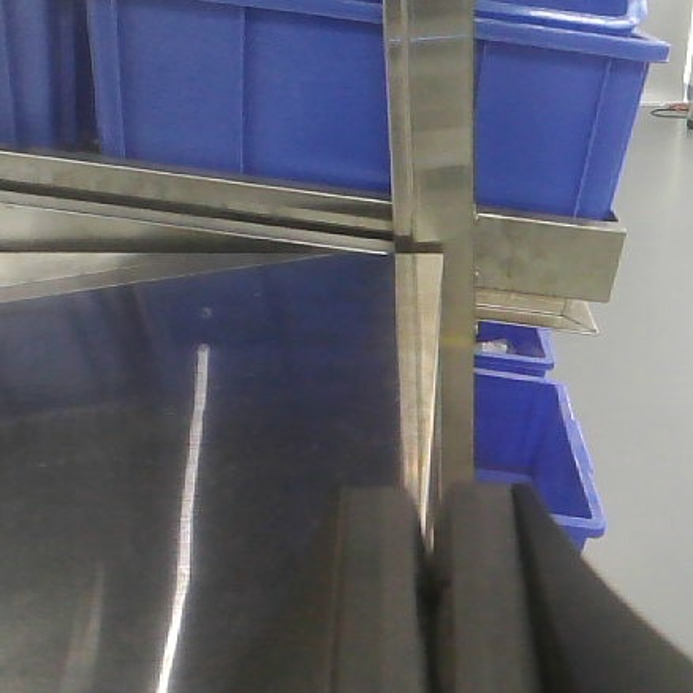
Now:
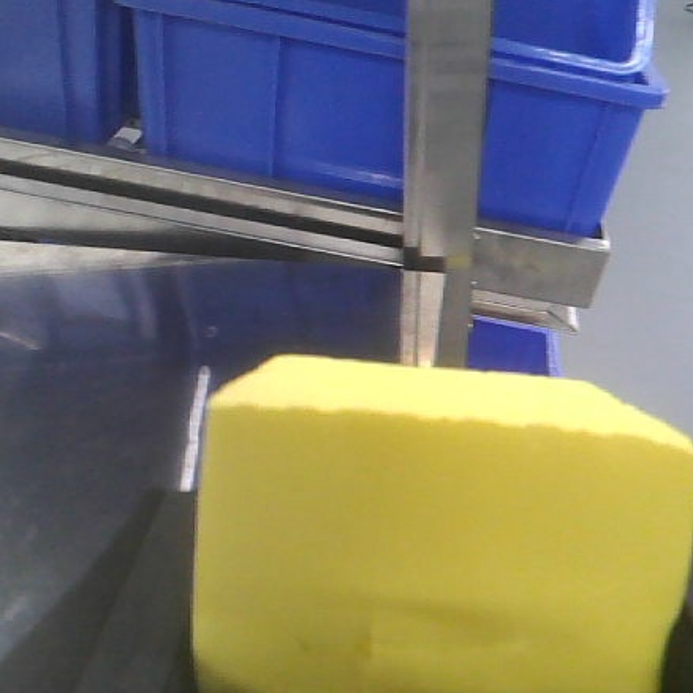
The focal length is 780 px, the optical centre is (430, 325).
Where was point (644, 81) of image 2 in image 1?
[643, 37]
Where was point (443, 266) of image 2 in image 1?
[441, 249]
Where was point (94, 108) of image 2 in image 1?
[46, 116]
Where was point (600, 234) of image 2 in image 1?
[612, 218]
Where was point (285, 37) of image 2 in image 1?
[252, 11]
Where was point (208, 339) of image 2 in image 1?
[167, 318]
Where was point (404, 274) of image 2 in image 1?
[397, 256]
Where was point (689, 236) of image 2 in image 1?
[685, 311]
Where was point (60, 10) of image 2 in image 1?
[8, 5]
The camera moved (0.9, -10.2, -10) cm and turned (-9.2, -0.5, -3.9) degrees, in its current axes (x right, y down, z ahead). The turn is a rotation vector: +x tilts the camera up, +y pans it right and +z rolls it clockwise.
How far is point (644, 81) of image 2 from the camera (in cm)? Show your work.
In image 1: (643, 37)
Lens distortion: small
Corrected for the turn = (643, 37) rotated by (9.2, 0.5, 3.9) degrees = (692, -99)
Parallax in y = -99 - 81 = -180 px
Pixels from centre = -99 - 325 = -424 px
Depth = (focal length × move down - pixels from centre × move ahead) / parallax = (780 × (-10.2) - (-424) × (-10)) / (-180) = (-7956 - 4240) / (-180) = -12196 / (-180) = 67.8 cm
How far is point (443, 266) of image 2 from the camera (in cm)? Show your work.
In image 1: (441, 249)
Lens distortion: small
Corrected for the turn = (441, 249) rotated by (9.2, 0.5, 3.9) degrees = (458, 121)
Parallax in y = 121 - 266 = -145 px
Pixels from centre = 121 - 325 = -204 px
Depth = (focal length × move down - pixels from centre × move ahead) / parallax = (780 × (-10.2) - (-204) × (-10)) / (-145) = (-7956 - 2040) / (-145) = -9996 / (-145) = 68.9 cm
